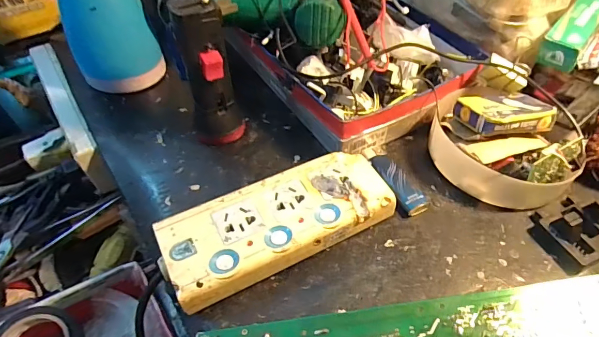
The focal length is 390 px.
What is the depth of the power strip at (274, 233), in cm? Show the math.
Opposite edges: (164, 273), (381, 177)
Actual span ≈ 18.7 cm
Apparent span = √((381 - 164)² + (273 - 177)²) = 237 px
Distance from the camera = focal length · actual span / apparent span = 390 · 18.7 / 237 = 30.8 cm
